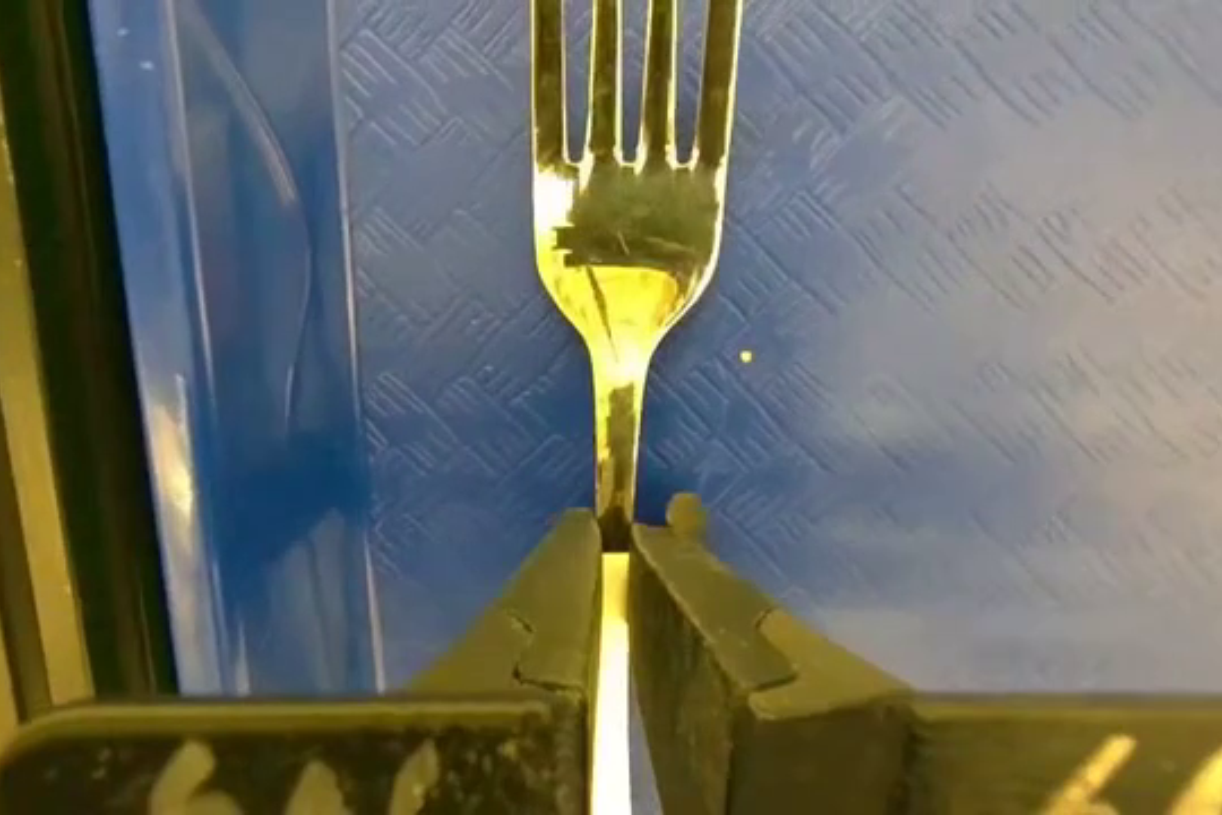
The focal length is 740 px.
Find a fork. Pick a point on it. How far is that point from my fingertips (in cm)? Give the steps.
Where the fingertips would meet: pixel (612, 542), depth ~ 11.0 cm
Fork: pixel (625, 213), depth ~ 10.0 cm
Forward = object depth - fingertip depth = 10.0 - 11.0 = -1.0 cm
Right of the fingertips ~ 0.1 cm
Down from the fingertips ~ -4.6 cm
Distance = sqrt(forward**2 + right**2 + down**2) = sqrt((-1.0)**2 + 0.1**2 + (-4.6)**2) = 4.7 cm
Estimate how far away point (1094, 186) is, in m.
0.10
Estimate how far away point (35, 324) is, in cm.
10.0
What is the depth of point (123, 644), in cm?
11.3
